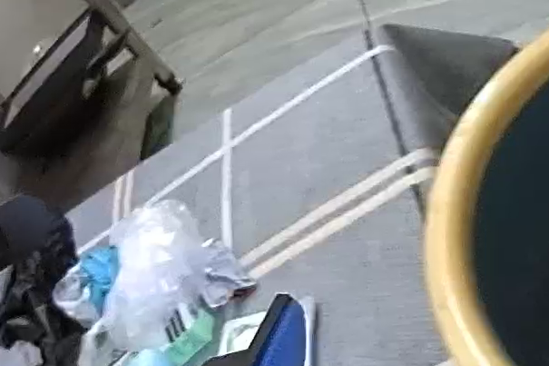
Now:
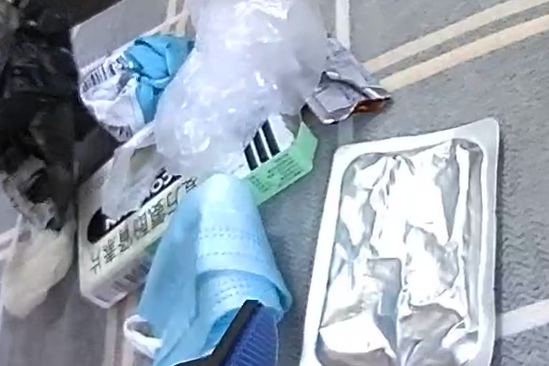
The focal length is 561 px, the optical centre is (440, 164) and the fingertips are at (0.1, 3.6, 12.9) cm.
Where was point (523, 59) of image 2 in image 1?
[334, 247]
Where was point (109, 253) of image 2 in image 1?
out of view
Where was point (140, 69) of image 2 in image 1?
[91, 278]
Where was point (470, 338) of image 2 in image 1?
out of view
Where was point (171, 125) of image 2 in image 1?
[114, 318]
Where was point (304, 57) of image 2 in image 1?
[193, 264]
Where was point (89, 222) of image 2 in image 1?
out of view
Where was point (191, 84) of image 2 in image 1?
[123, 292]
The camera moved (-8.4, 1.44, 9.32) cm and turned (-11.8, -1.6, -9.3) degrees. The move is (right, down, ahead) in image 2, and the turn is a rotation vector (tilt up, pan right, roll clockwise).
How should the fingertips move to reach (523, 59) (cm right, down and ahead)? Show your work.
Same point in image 1: (334, 247)
Lens distortion: small
Corrected for the turn = (334, 247) rotated by (11.8, 1.6, 9.3) degrees = (348, 114)
Parallax in x = 348 - 523 = -175 px
Pixels from centre = 348 - 440 = -92 px
Depth = (focal length · move right - pixels from centre · move ahead) / parallax = (561 · (-8.4) - (-92) · 9.32) / (-175) = (-4712.4 - (-857.44)) / (-175) = -3854.96 / (-175) = 22.0 cm
Right of the camera = (x - centre x) · depth / focal length = (523 - 440) · 22.0 / 561 = 3.3 cm
Down from the camera = (y - centre y) · depth / focal length = (59 - 164) · 22.0 / 561 = -4.1 cm
Offset = (right, down, depth) - fingertips = (3.3, -4.1, 22.0) - (0.1, 3.6, 12.9) = (3.2, -7.7, 9.1) cm
Would the fingertips close on that exact spot? no
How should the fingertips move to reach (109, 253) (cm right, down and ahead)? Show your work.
Same point in image 1: out of view, so can't triangulate
Depth ≈ 21.4 cm
Right of the camera ≈ -14.6 cm
Down from the camera ≈ 3.9 cm
Offset = (right, down, depth) - fingertips = (-14.6, 3.9, 21.4) - (0.1, 3.6, 12.9) = (-14.7, 0.3, 8.5) cm
Would the fingertips close on that exact spot? no
